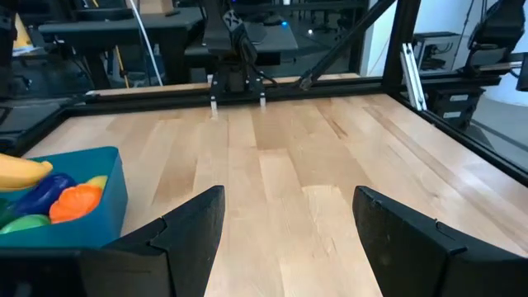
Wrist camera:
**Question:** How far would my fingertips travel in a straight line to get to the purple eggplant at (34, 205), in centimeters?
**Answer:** 28.5 centimeters

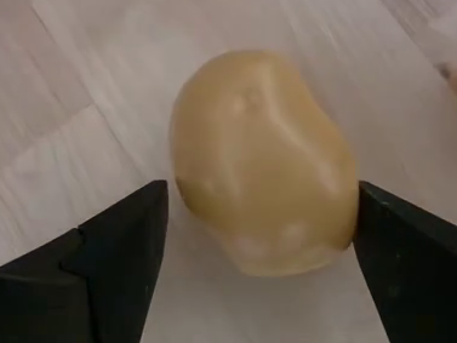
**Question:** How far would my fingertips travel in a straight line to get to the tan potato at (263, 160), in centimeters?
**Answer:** 2.0 centimeters

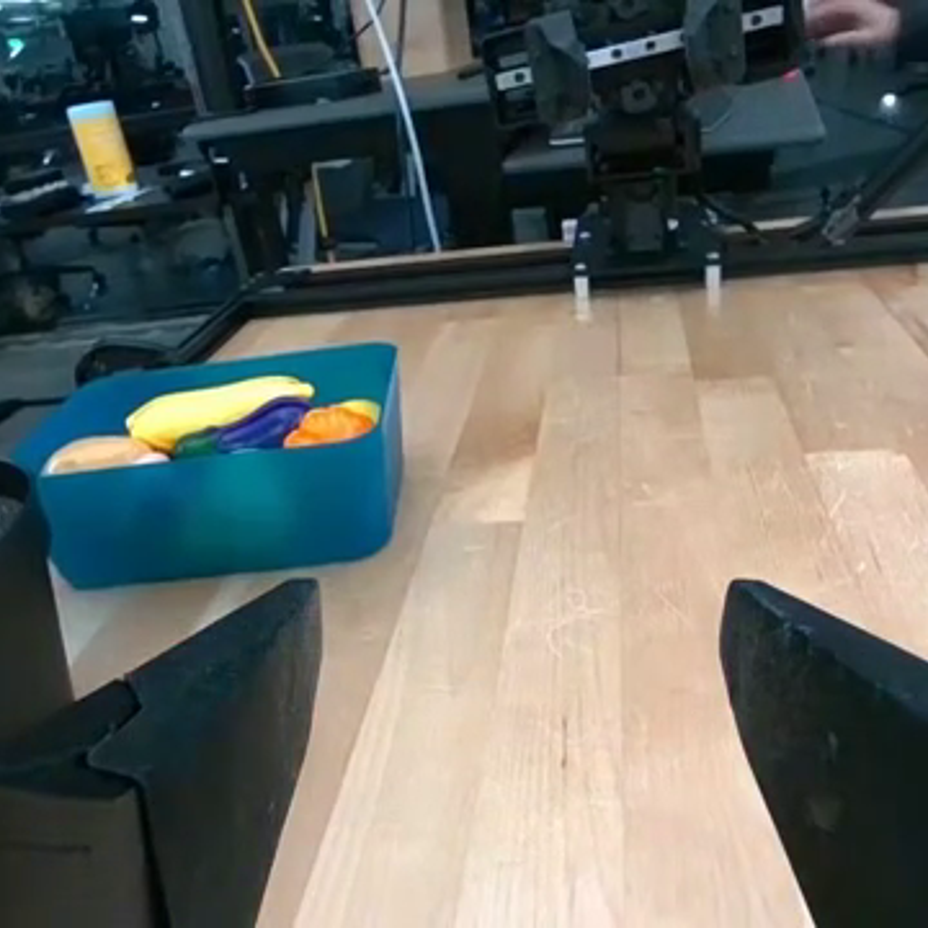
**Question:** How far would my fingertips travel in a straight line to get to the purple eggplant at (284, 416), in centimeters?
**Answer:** 33.9 centimeters

